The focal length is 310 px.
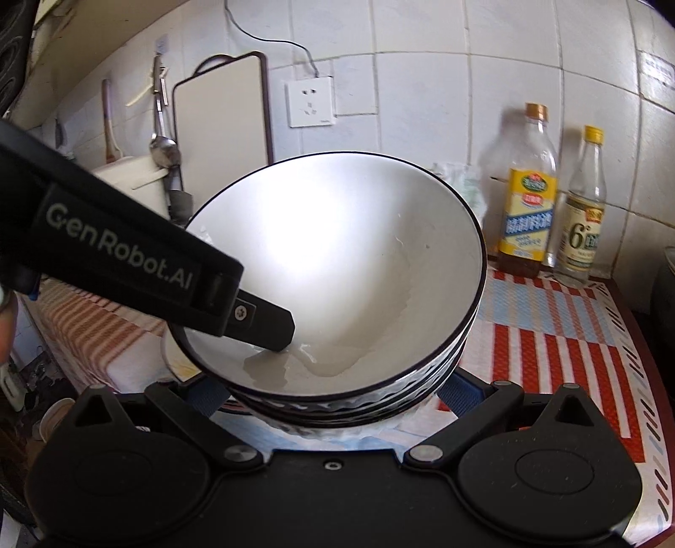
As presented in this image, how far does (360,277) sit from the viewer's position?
0.455 ft

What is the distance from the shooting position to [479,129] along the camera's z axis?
39.9cm

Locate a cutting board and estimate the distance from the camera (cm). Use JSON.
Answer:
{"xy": [222, 118], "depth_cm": 53.9}

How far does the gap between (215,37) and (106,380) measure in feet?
2.166

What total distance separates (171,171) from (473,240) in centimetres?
75.1

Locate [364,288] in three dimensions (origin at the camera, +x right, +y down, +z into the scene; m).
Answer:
(0.014, -0.001, 0.137)

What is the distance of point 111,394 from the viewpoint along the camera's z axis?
0.222ft

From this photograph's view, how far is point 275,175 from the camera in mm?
137

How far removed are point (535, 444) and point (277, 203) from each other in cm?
13.5

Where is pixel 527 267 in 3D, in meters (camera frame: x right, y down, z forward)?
(0.291, -0.032, 0.408)

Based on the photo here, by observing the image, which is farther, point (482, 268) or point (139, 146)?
point (139, 146)

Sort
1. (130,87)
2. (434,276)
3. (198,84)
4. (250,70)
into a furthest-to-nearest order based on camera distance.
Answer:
(130,87) → (198,84) → (250,70) → (434,276)

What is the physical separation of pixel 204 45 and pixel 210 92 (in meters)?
0.126

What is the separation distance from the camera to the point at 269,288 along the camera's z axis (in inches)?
5.48

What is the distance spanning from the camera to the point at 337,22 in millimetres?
383

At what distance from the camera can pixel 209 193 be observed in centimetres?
63.0

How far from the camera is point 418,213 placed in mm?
126

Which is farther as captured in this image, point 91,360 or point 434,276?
point 91,360
